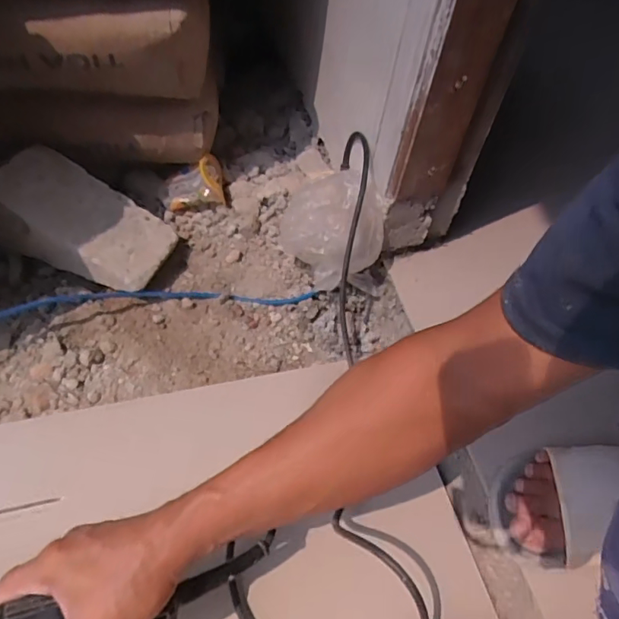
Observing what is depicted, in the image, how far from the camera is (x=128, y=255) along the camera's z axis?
2.015ft

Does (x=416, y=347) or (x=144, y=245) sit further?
(x=144, y=245)

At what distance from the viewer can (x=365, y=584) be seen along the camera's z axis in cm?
47.6

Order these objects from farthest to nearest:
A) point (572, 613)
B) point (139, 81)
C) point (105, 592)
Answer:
point (139, 81)
point (572, 613)
point (105, 592)

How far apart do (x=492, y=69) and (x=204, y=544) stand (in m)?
0.470

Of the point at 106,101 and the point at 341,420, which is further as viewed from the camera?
the point at 106,101

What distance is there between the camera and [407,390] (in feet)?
1.060

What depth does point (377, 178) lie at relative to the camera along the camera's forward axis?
599 millimetres

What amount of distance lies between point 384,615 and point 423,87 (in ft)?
1.574

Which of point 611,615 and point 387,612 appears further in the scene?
point 387,612

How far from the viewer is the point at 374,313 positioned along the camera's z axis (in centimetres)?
68.2

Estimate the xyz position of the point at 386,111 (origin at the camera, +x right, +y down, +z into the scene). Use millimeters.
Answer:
(84, -215, 547)

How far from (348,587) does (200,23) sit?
596 mm

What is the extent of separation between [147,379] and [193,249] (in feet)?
0.630

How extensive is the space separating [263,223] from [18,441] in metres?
0.375

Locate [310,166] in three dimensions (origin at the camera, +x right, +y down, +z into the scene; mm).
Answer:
(2, -208, 744)

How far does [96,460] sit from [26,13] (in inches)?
17.32

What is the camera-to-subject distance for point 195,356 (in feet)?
2.012

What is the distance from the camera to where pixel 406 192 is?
579 mm

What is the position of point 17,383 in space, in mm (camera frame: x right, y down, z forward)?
(-311, 77, 572)

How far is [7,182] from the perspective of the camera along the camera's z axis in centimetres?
58.5

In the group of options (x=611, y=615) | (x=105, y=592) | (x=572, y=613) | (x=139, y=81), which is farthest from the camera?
(x=139, y=81)

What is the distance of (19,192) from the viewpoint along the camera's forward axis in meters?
0.589
